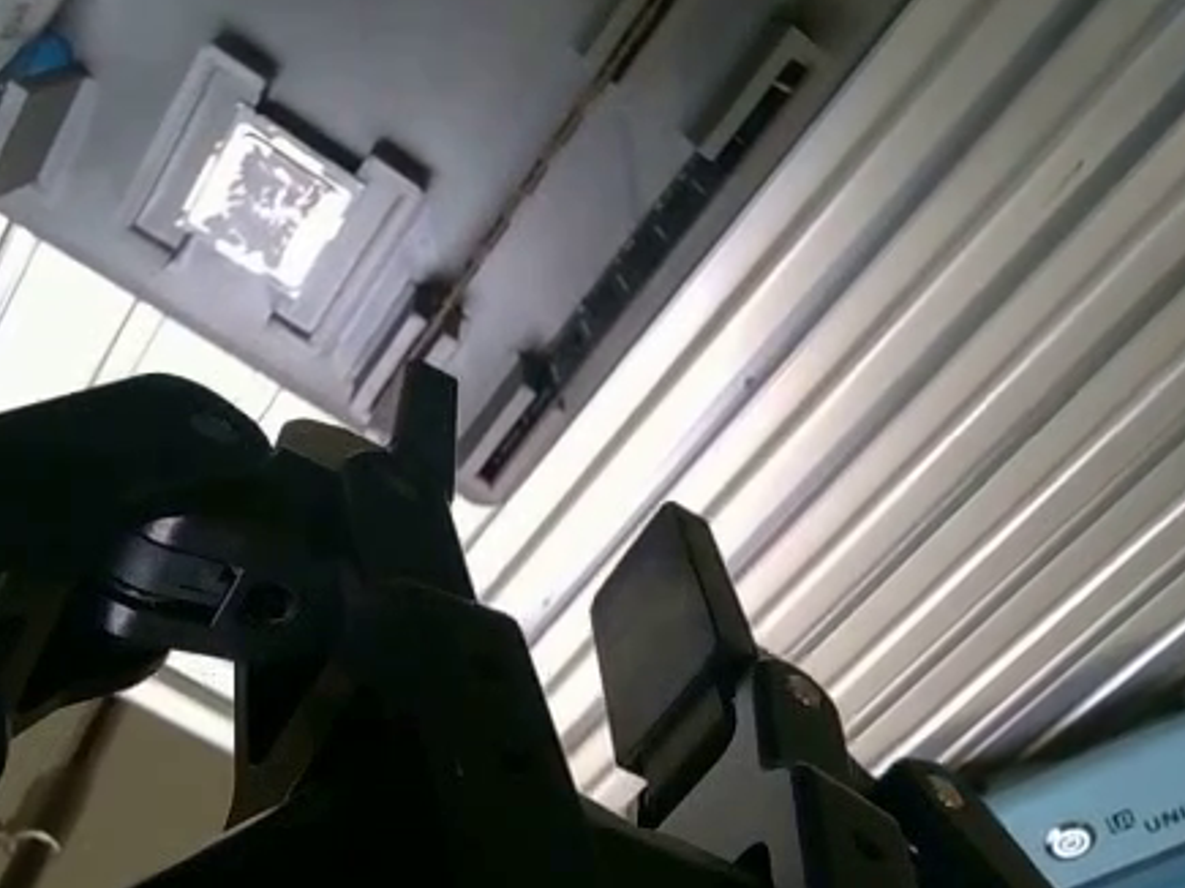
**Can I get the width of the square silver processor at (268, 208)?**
About 3.7 centimetres.

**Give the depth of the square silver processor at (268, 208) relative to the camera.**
About 28.0 centimetres.

